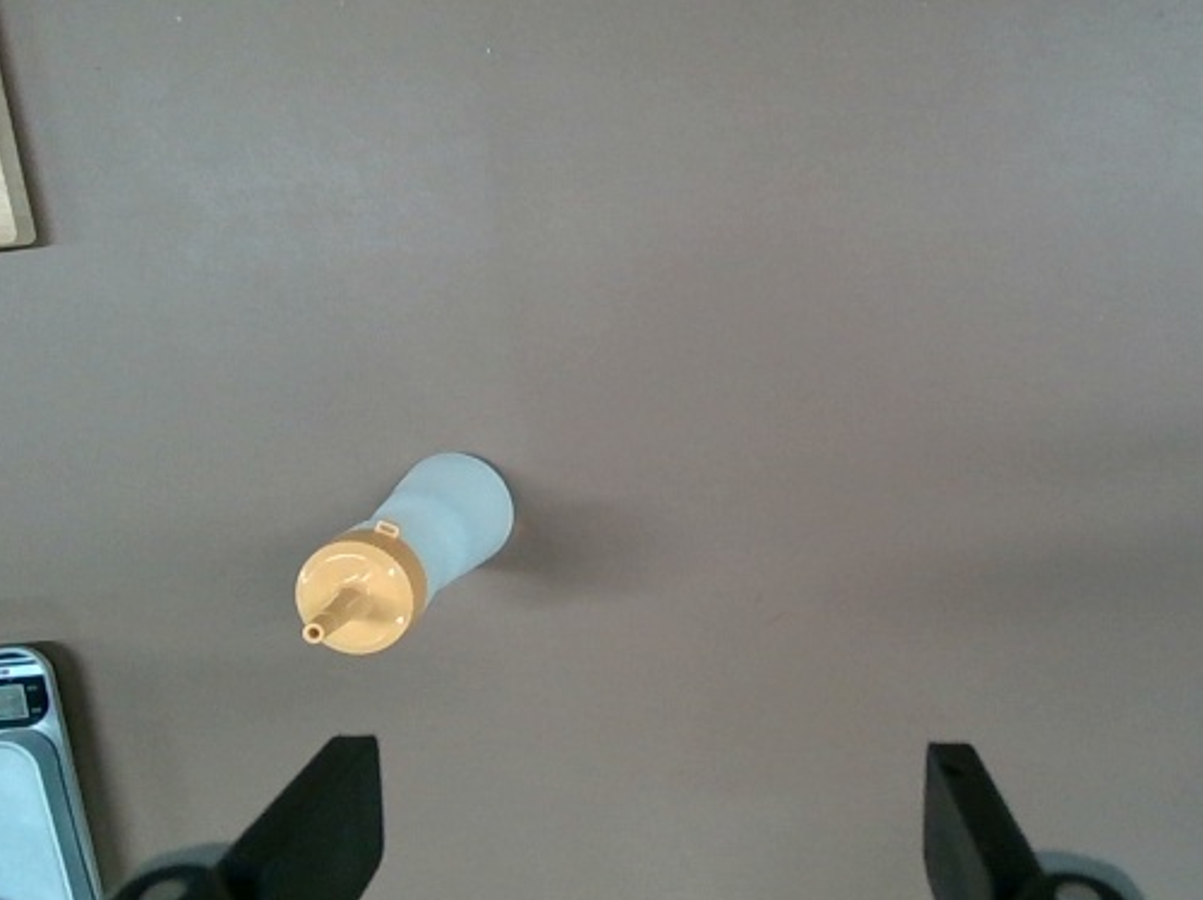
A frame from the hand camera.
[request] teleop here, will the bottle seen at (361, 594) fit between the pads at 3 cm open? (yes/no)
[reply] No.
